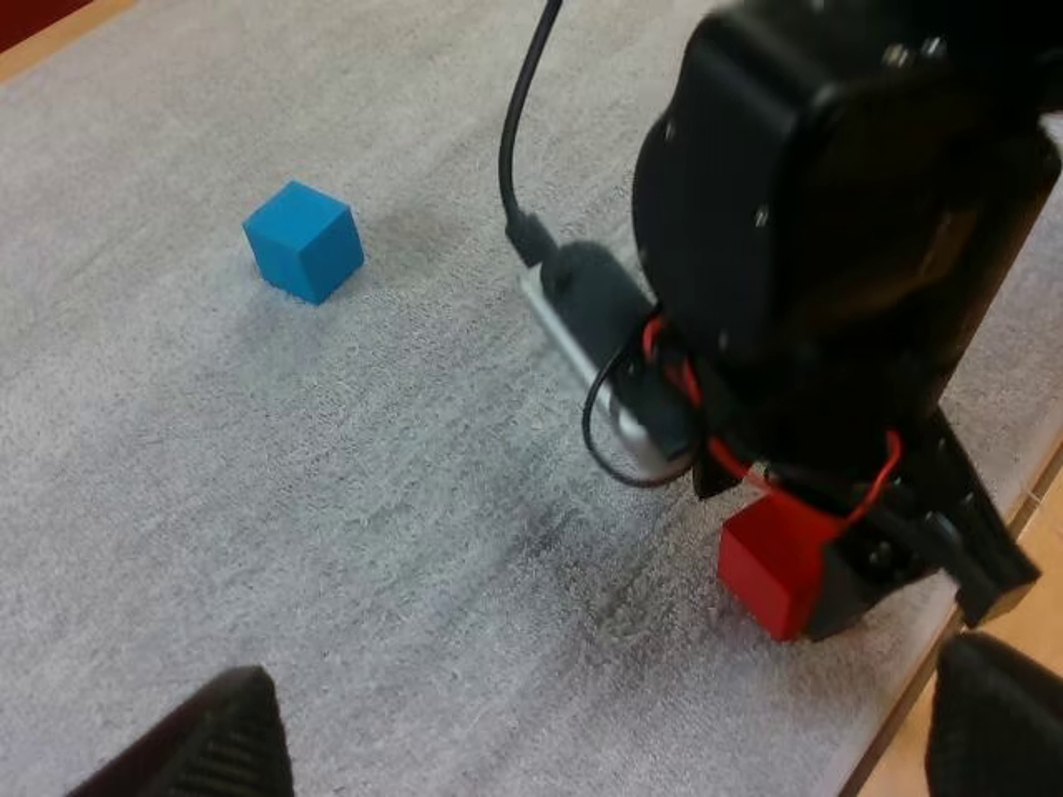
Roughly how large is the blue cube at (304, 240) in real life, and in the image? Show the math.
Physical span ≈ 5.4 cm
Edge pixels: (268, 202), (342, 280)
Span in pixels = √((342 - 268)² + (280 - 202)²) = 108 px
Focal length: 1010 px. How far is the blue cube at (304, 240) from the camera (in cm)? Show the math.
Distance from the camera = focal length × physical span / span in pixels = 1010 × 5.4 / 108 = 50.5 cm
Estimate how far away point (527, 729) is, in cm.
39.0
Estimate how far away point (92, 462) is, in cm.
48.2
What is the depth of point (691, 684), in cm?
39.6
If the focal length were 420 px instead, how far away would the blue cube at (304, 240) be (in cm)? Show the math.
Distance from the camera = focal length × physical span / span in pixels = 420 × 5.4 / 108 = 21.0 cm
